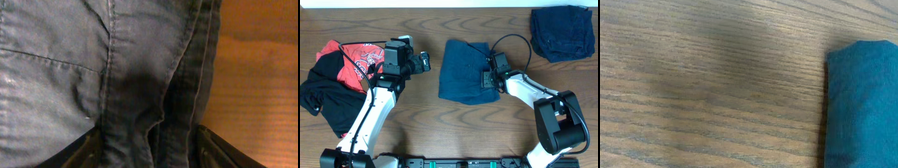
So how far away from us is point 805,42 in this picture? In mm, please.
317 mm.

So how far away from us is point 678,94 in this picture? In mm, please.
268 mm.

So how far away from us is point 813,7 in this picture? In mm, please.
339 mm.

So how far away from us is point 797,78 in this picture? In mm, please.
298 mm.

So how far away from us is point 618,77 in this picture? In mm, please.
264 mm.

